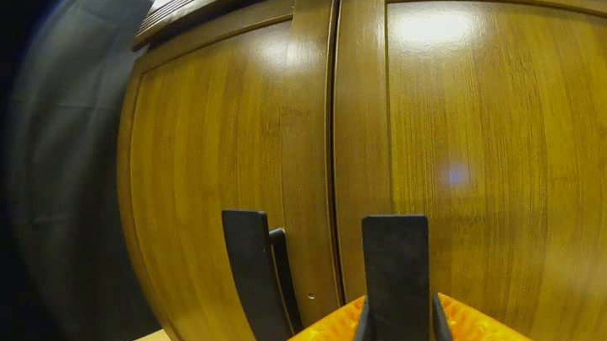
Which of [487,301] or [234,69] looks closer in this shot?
[487,301]

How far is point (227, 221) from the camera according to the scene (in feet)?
0.486

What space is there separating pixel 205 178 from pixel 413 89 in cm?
17.2

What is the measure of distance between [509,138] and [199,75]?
25.0 cm

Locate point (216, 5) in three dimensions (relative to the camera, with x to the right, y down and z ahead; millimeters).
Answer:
(-104, -179, 214)

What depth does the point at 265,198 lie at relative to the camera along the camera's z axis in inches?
7.32

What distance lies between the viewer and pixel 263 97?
0.620 feet

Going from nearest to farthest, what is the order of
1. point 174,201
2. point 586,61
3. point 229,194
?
1. point 586,61
2. point 229,194
3. point 174,201

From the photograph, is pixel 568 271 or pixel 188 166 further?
pixel 188 166

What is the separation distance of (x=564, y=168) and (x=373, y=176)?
118 millimetres

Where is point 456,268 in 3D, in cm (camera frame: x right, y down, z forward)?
(8.6, 6.8, 13.1)

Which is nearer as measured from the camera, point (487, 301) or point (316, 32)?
point (487, 301)

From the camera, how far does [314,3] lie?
6.85 inches

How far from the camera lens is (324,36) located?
16.9 cm

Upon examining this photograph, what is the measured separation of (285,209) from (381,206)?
6.4 cm

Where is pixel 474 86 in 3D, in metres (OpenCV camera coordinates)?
(0.095, -0.057, 0.126)

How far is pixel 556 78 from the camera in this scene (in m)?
0.099

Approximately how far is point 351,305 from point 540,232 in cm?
12.0

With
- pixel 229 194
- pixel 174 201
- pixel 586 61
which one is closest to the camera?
pixel 586 61

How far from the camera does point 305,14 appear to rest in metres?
0.177

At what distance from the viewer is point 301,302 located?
0.174m

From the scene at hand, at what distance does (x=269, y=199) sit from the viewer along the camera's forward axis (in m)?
0.184

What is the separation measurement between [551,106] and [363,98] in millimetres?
118
